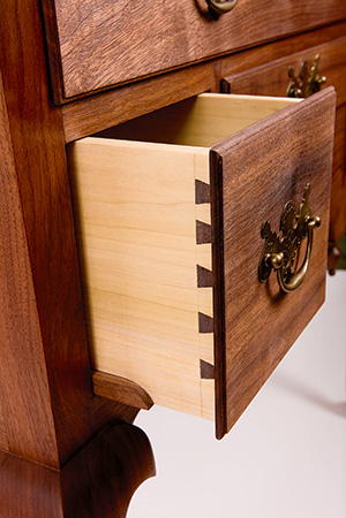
* **range to the brass hardware seen at x=288, y=244:** 0.758 m
